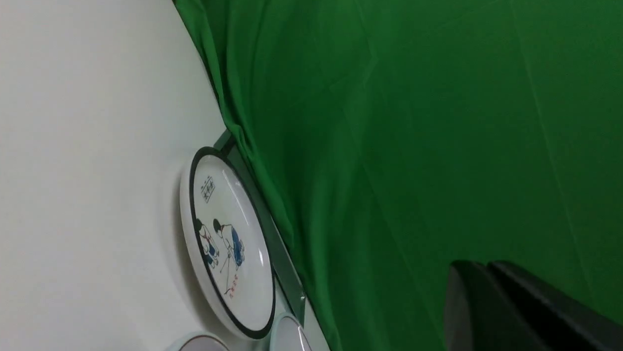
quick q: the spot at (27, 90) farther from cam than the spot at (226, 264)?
No
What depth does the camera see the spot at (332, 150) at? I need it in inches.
Around 25.6 in
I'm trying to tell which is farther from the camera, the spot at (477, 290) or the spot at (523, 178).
The spot at (523, 178)
